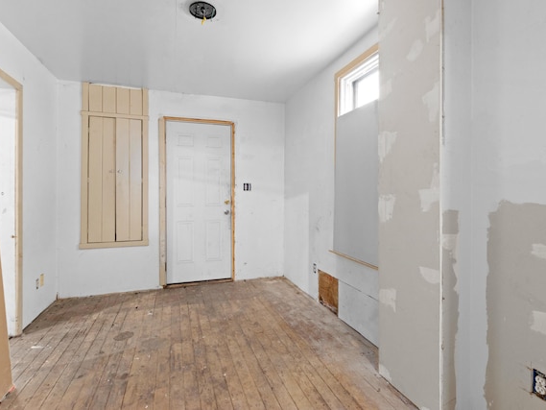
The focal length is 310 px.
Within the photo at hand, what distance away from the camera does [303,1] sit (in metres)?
2.17

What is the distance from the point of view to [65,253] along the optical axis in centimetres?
366

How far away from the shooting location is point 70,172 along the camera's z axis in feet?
12.1

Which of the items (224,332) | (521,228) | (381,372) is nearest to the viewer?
(521,228)

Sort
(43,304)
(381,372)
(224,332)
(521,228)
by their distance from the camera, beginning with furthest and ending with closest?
(43,304) → (224,332) → (381,372) → (521,228)

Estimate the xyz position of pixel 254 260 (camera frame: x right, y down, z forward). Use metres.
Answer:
(-0.26, 0.78, 4.43)

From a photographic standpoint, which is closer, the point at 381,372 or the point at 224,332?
the point at 381,372

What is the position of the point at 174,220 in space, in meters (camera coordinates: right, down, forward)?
(-1.28, 0.20, 4.08)

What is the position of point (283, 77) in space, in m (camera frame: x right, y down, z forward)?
(0.12, -1.44, 3.55)

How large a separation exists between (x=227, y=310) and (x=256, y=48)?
2571mm

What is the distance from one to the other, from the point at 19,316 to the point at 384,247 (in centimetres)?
303

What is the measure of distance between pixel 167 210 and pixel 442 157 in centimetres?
333

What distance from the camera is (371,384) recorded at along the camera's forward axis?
1971 millimetres

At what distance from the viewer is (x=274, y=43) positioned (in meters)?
2.77

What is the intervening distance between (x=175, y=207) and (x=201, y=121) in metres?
1.19

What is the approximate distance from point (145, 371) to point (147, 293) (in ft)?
5.92

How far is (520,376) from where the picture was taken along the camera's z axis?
1.42m

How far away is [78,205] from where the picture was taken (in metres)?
3.70

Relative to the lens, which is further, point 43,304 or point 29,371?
point 43,304

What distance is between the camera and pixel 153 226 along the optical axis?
3.97 m

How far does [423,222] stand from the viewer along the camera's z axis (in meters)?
1.70

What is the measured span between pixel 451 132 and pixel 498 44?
45 centimetres

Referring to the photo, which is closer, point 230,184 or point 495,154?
point 495,154
